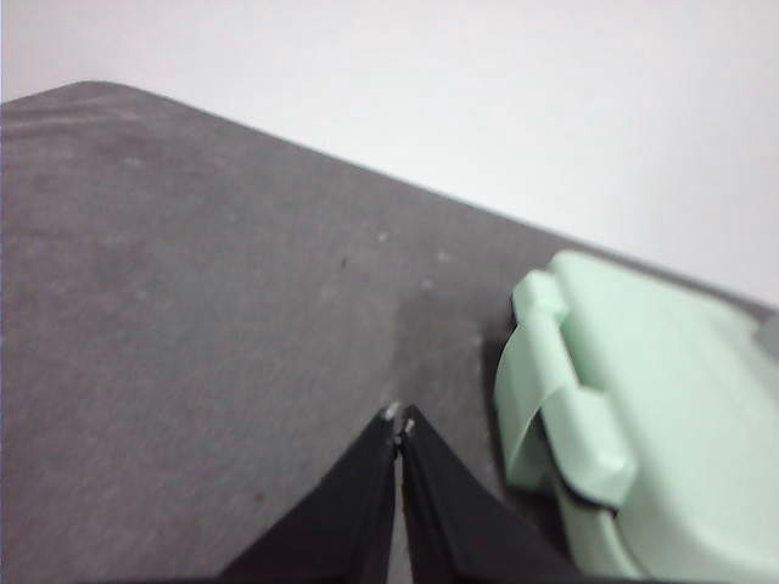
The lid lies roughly 16.4 cm from the fingertips.
